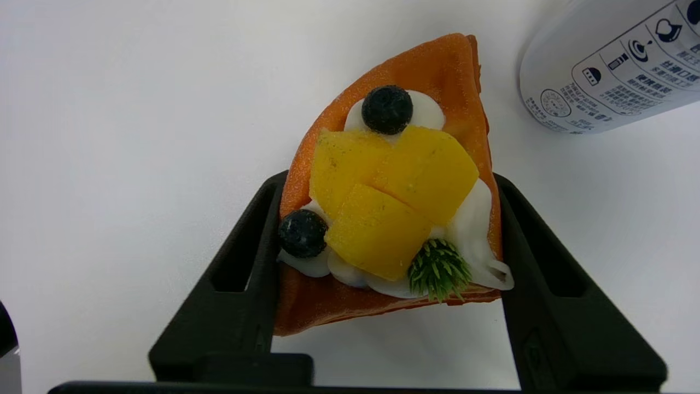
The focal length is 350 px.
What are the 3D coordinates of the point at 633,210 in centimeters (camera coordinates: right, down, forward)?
(12.9, 0.6, 16.0)

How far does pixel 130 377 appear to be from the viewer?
0.535 feet

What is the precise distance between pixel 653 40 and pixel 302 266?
108 mm

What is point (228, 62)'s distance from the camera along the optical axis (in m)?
0.17

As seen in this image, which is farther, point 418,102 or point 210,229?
point 210,229

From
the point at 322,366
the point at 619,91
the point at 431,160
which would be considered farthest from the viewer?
the point at 322,366

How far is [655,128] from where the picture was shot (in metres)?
0.16

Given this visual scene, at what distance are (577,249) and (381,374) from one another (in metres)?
0.11

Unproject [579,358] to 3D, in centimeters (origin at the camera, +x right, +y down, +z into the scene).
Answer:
(4.5, 3.2, 7.0)

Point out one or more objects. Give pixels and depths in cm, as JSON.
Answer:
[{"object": "triangle bread", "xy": [393, 203], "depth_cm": 8.6}]

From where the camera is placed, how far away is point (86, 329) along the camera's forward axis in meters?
0.17

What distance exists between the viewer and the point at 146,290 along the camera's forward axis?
0.544ft

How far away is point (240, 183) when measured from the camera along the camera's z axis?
0.548 ft

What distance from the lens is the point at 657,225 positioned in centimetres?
16.0

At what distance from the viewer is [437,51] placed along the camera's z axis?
11.0 centimetres

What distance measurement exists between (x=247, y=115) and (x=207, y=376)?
0.13 metres

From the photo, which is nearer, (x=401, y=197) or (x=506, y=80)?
(x=401, y=197)

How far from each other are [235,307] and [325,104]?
0.11 metres
